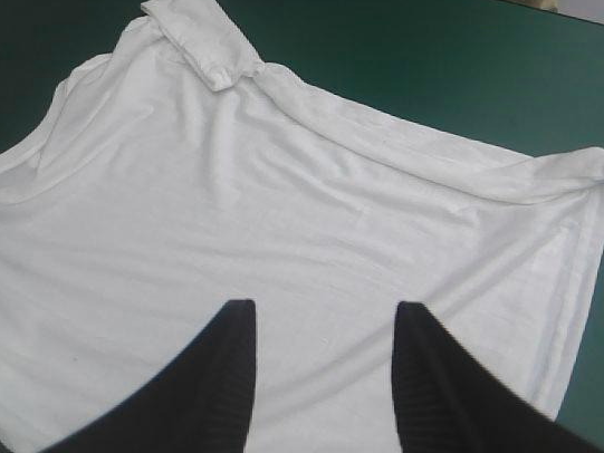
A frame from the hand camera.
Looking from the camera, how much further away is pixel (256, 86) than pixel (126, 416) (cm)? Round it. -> Approximately 51 cm.
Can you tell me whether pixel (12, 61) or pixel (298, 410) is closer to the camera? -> Pixel (298, 410).
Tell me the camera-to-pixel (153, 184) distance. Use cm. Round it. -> Approximately 55 cm.
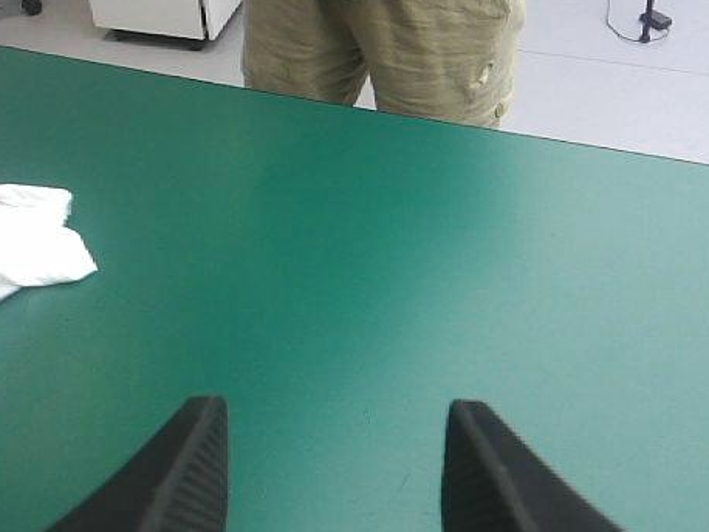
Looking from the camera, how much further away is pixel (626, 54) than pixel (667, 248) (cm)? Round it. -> Approximately 167 cm.
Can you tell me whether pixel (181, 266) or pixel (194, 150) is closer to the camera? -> Pixel (181, 266).
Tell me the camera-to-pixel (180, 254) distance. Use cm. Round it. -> Approximately 64 cm.
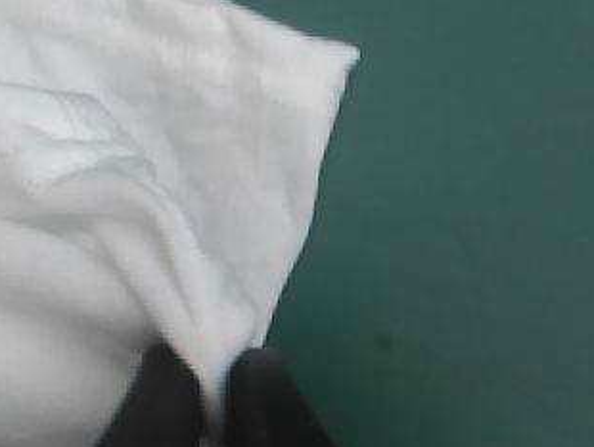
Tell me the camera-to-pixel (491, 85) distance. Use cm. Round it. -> Approximately 23 cm.
